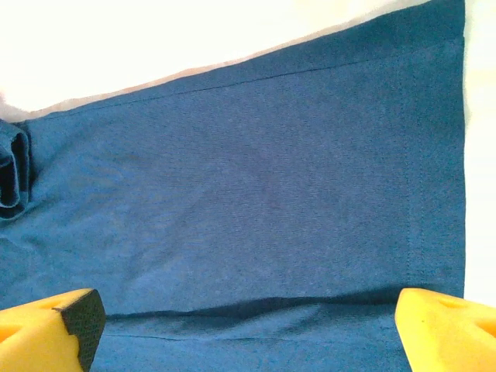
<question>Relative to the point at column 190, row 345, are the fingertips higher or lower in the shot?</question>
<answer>The fingertips are higher in the shot.</answer>
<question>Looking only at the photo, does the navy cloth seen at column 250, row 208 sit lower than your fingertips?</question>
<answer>No.</answer>
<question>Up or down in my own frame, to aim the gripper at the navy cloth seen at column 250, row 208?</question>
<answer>Go down.</answer>
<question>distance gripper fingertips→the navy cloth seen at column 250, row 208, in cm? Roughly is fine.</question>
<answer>About 10 centimetres straight-line.</answer>
